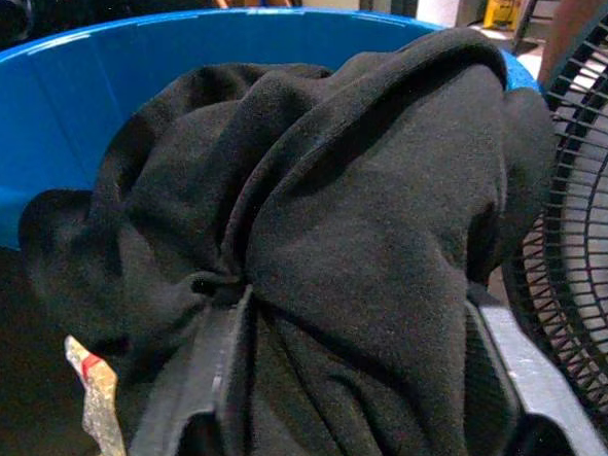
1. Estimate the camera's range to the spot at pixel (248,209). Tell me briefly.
It's 10.3 centimeters away.
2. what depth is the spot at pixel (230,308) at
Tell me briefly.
It's 9.2 centimeters away.
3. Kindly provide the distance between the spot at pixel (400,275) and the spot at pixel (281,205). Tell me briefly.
Estimated: 3.2 centimeters.
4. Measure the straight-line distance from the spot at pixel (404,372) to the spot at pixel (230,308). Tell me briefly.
Roughly 3.9 centimeters in a straight line.
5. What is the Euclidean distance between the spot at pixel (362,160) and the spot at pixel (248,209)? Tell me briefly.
Roughly 3.0 centimeters.
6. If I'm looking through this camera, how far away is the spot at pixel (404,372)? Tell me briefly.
I'd estimate 7.7 centimeters.
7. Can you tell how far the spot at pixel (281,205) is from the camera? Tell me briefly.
Maybe 9.7 centimeters.
